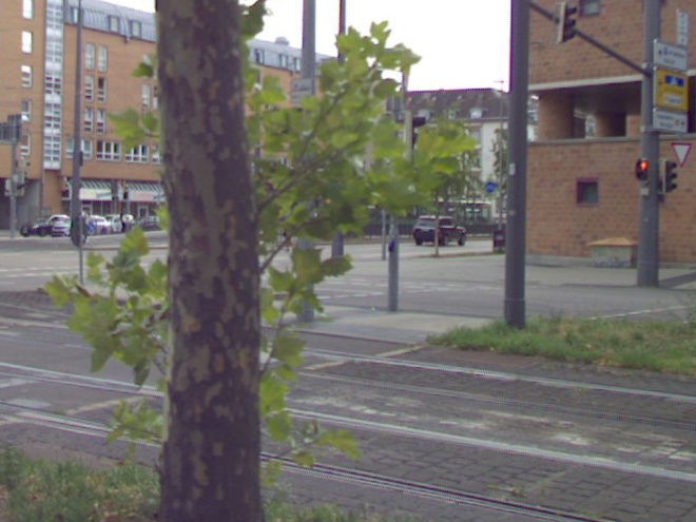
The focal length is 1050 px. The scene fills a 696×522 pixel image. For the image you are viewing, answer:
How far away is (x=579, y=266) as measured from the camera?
4006cm

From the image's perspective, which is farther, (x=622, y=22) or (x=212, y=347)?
(x=622, y=22)

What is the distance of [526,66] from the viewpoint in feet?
135

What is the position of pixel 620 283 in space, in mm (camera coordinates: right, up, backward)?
(7368, -544, -31528)

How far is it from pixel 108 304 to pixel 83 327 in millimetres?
3005

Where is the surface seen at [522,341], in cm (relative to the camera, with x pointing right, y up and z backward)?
(191, -87, -1271)

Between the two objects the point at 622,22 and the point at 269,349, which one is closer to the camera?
the point at 269,349

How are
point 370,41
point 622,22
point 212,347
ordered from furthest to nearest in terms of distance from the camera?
point 622,22 → point 212,347 → point 370,41

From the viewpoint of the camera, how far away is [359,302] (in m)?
20.2

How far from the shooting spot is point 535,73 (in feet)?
134

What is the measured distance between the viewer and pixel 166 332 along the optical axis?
13961 millimetres

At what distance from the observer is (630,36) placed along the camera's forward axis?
38.5m

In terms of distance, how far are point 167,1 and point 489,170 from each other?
178 ft

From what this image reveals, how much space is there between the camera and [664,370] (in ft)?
37.6

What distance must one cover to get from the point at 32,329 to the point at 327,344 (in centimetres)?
401

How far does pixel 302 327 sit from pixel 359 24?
11.0 metres

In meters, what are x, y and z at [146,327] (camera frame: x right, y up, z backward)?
(-2.85, -0.92, -14.63)

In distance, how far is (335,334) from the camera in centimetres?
1404

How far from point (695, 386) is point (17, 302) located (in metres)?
11.2

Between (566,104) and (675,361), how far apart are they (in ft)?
104

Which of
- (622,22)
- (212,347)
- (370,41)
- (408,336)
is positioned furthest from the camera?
(622,22)

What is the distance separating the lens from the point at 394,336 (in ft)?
45.8

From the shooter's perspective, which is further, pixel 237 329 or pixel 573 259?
pixel 573 259
